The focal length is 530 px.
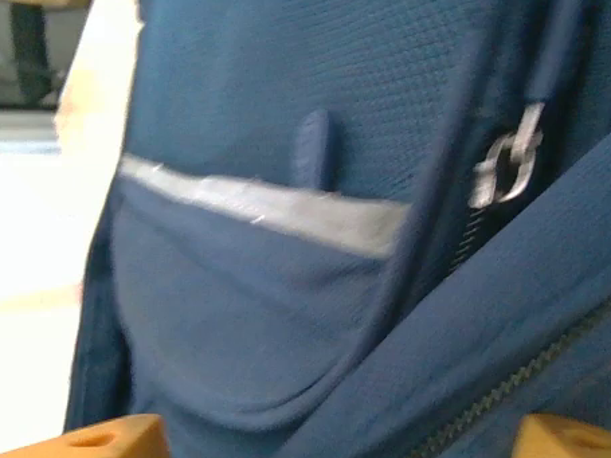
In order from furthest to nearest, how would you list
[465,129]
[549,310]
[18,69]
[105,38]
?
[18,69] → [105,38] → [465,129] → [549,310]

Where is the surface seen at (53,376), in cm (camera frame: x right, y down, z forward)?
(-33.9, 19.9, 72.2)

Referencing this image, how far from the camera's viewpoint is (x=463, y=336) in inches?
3.08

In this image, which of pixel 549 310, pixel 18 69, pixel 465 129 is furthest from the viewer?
pixel 18 69

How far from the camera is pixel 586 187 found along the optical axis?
6.9cm

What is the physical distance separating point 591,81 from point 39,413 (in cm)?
77.6

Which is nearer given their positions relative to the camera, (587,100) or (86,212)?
(587,100)

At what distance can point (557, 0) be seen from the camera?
0.091m

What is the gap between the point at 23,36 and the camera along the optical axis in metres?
2.383

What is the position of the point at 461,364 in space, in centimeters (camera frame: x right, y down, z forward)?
(2.4, 2.1, 7.8)

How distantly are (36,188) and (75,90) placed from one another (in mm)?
186

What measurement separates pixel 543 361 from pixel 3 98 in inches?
129.77

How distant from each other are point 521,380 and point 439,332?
15mm

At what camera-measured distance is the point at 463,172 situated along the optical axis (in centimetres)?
10.2

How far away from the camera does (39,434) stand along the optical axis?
69.4cm

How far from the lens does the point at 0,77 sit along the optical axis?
8.738 ft

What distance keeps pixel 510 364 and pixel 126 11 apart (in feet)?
1.682

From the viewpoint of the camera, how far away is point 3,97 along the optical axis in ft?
9.387

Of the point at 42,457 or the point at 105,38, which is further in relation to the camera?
the point at 105,38

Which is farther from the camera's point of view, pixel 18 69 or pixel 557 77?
pixel 18 69

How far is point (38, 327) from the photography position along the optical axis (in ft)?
2.394

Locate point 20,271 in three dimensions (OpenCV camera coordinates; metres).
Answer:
(-0.385, 0.059, 0.736)
